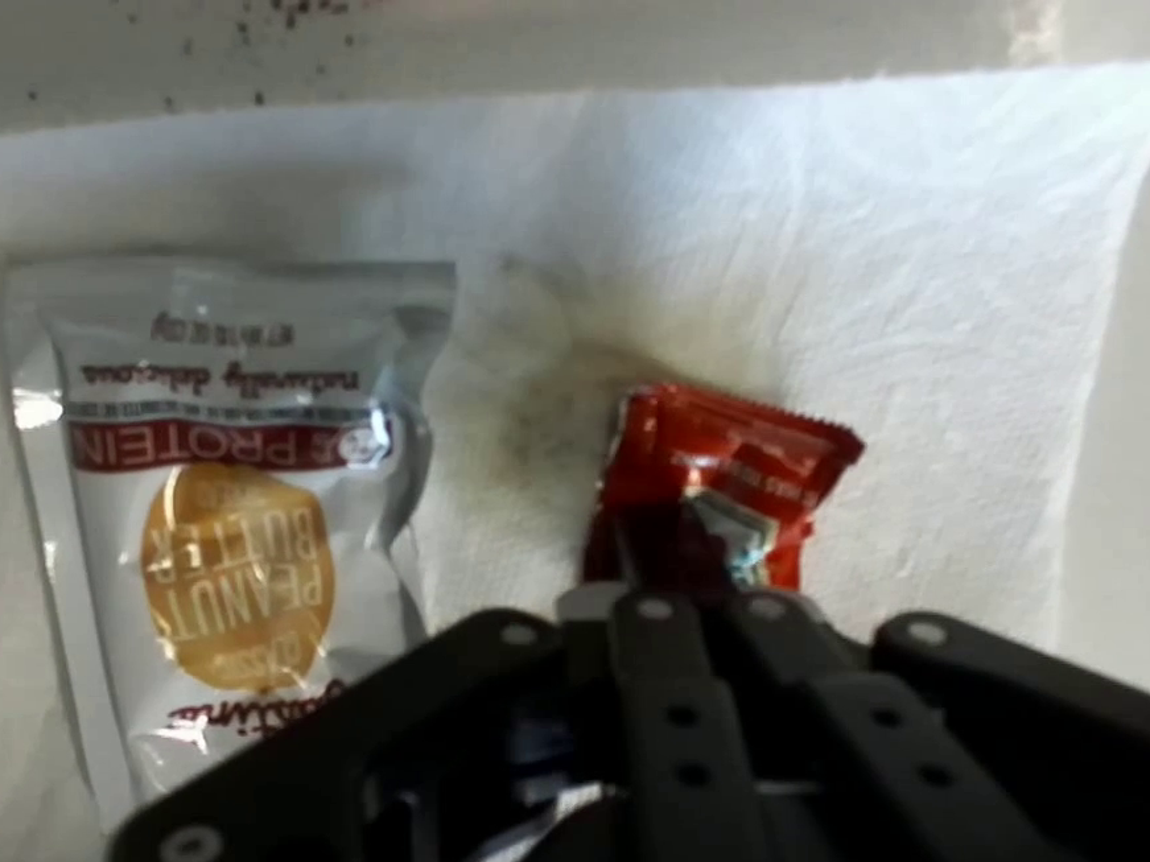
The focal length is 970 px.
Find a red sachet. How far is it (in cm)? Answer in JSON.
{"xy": [728, 460], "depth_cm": 15.5}
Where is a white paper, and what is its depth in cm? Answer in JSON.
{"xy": [833, 246], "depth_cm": 15.0}
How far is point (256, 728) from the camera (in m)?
0.174
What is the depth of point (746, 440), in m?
0.153
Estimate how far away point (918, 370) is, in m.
0.159
